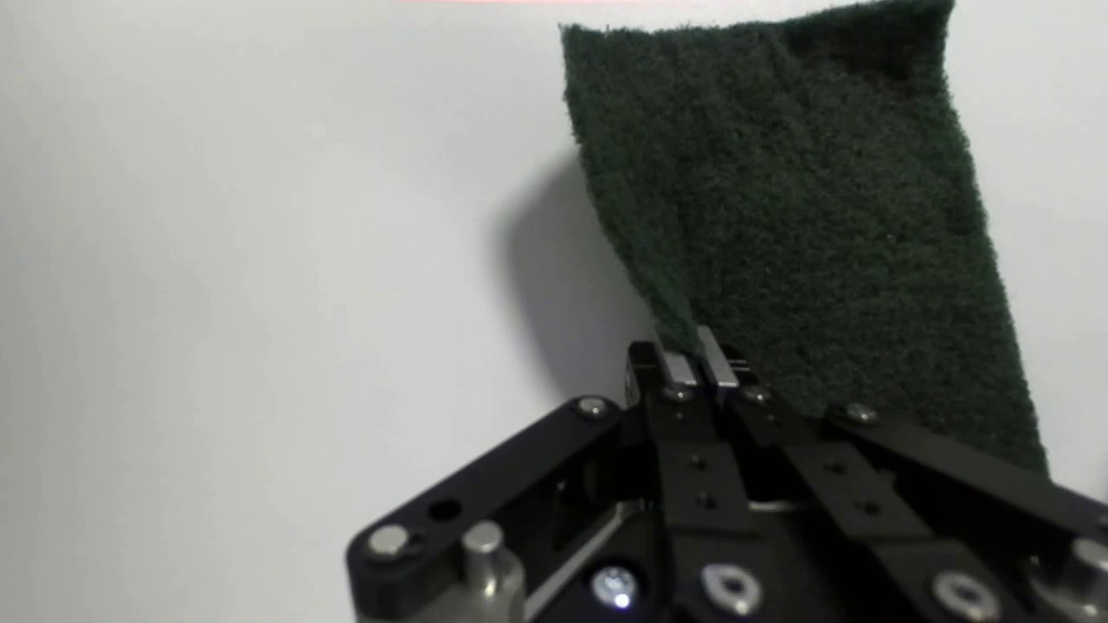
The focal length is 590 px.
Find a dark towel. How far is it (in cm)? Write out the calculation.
Location: (818, 208)
Edges: (634, 284), (984, 212)
Span in the image = sqrt((984 - 634)**2 + (284 - 212)**2) = 357 px
Real span ~ 9.9 cm
Depth = focal length * real span / span in the image = 590 * 9.9 / 357 = 16.4 cm
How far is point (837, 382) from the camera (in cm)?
16.7
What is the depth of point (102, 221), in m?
0.186
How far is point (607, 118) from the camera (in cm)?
16.1
